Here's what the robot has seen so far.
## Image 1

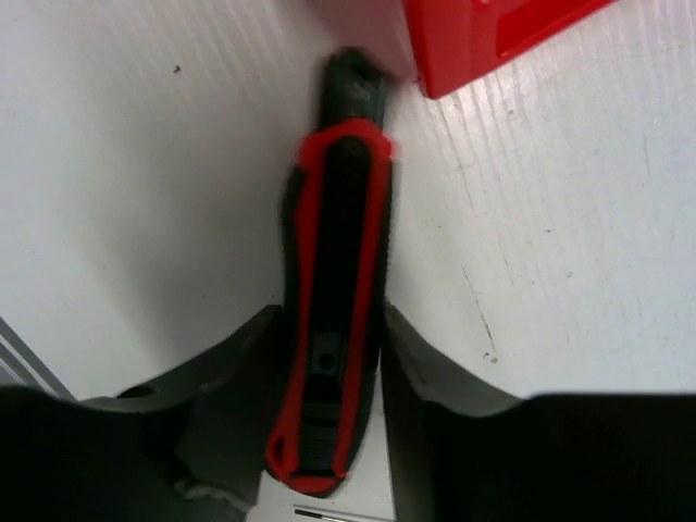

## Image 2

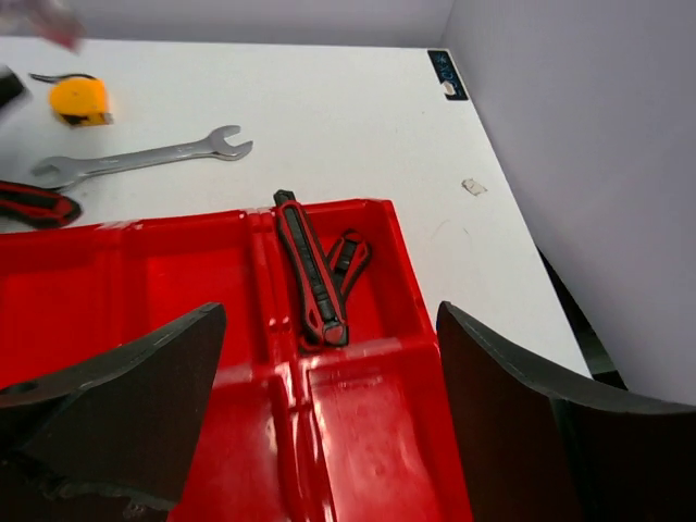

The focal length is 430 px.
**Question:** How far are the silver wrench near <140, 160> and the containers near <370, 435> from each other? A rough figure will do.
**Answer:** about 15 in

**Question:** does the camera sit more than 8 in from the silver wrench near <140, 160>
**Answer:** yes

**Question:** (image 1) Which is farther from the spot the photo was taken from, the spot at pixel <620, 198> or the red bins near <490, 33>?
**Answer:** the spot at pixel <620, 198>

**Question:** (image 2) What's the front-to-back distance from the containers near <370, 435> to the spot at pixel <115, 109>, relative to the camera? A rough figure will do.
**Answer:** about 5 in

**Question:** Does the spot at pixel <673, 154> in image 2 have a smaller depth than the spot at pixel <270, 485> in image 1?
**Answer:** no

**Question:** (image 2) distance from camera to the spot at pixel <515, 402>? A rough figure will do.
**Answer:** about 3 in

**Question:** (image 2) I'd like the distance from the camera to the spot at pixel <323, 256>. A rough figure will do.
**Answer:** about 16 in

